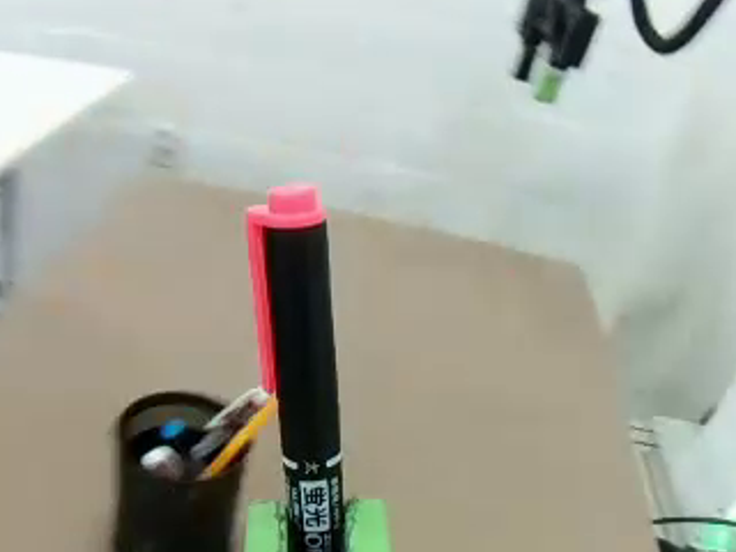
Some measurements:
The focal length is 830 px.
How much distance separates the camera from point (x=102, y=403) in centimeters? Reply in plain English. It's about 63 cm away.
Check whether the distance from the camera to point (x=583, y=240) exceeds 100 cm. Yep
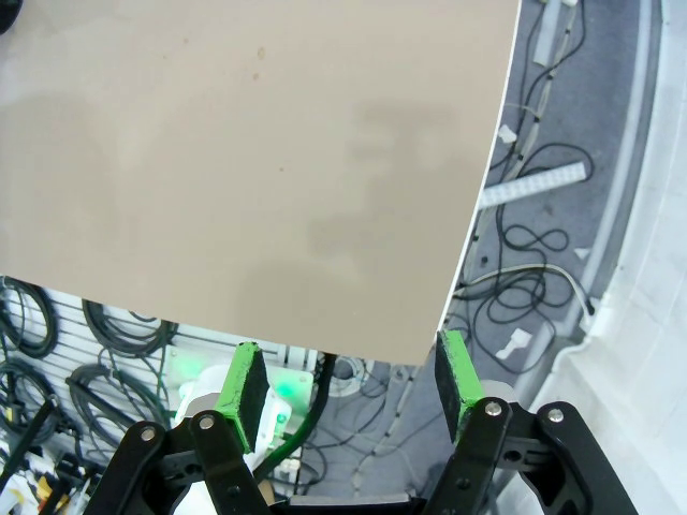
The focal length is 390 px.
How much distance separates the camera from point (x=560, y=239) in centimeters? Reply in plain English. It's about 116 cm away.
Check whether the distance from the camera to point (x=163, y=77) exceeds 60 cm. Nope
